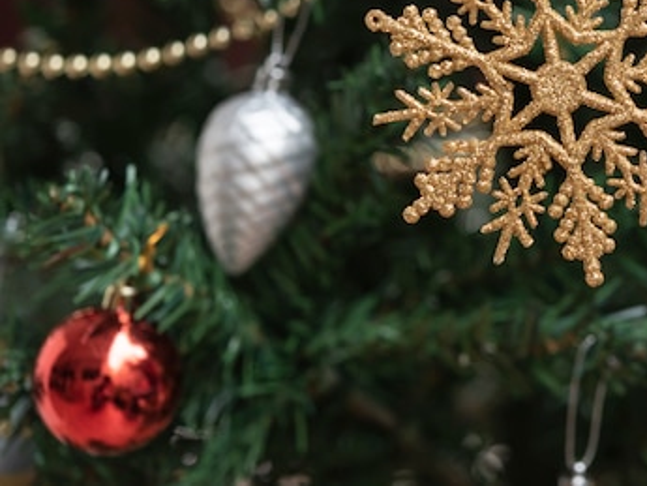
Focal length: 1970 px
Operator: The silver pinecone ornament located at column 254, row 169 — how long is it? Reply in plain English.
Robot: I'd say 75 millimetres.
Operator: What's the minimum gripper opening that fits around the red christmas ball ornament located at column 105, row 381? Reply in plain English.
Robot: I'd put it at 47 millimetres.
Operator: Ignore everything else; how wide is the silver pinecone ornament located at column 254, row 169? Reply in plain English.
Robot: roughly 39 millimetres
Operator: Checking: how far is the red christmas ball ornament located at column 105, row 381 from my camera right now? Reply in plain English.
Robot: About 626 millimetres.
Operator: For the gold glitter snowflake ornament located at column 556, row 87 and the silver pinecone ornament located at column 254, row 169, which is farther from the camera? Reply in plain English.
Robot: The silver pinecone ornament, I'd say.
